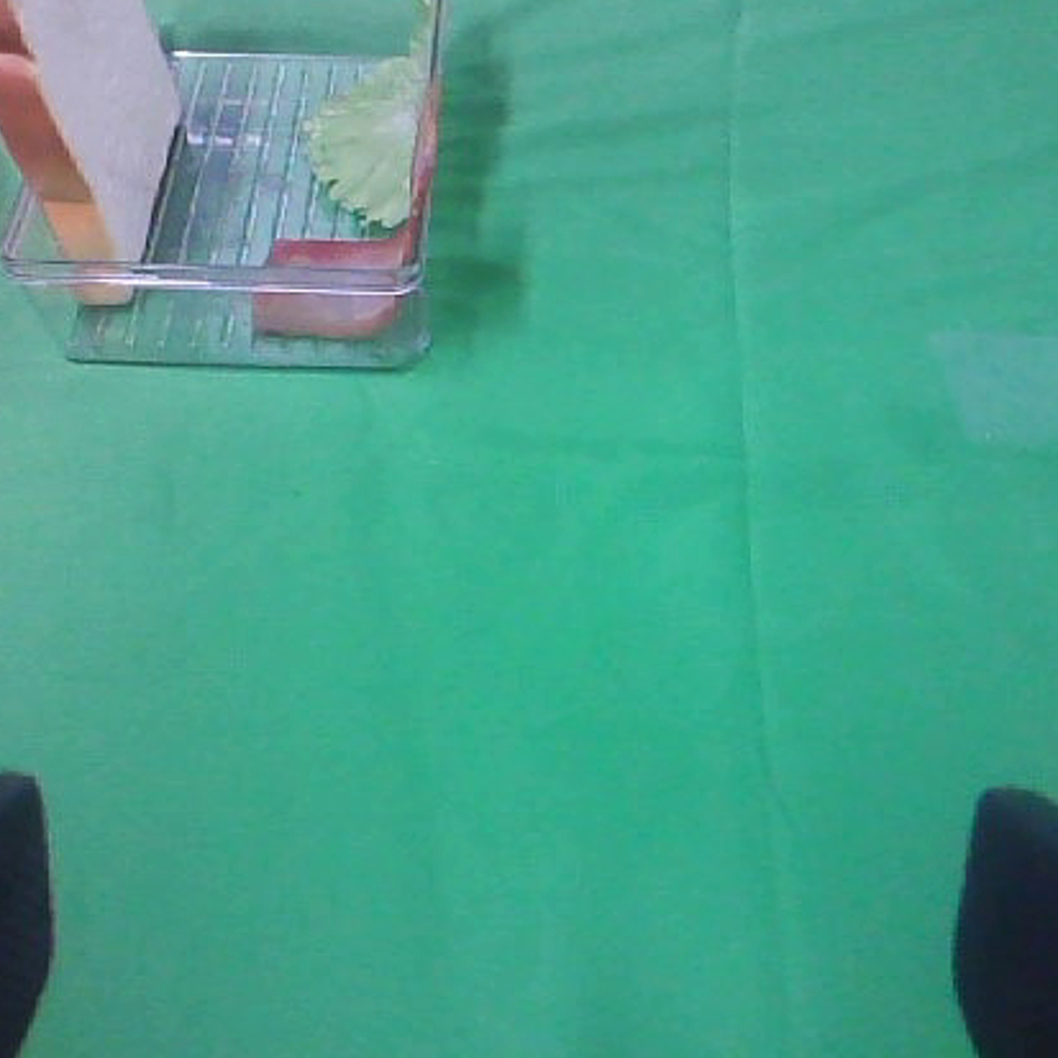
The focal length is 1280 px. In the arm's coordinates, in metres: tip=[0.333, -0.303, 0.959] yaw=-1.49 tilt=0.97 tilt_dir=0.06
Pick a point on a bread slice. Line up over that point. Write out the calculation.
Bread slice: pixel (67, 62)
Spot straight below the gripper: below the picture
Gap right in the picture ≈ -0.127 m
Gap up in the picture ≈ 0.305 m
Picture right, in the arm's axes = (cos(yaw), sin(yaw)) = (cos(-1.49), sin(-1.49)) = (0.081, -0.997)
Picture up, in the arm's axes = (-sin(yaw), cos(yaw)) = (0.997, 0.081)
Move = gap right * picture right + gap up * picture up = -0.127 * (0.081, -0.997) + 0.305 * (0.997, 0.081) = (0.294, 0.151) m
New position = tip + move = (0.333, -0.303) + (0.294, 0.151) = (0.627, -0.152) m
Length of the move = sqrt(0.294^2 + 0.151^2) = 0.331 m
Already lined up (within 0.02 m)? 0.331 >= 0.02, so no
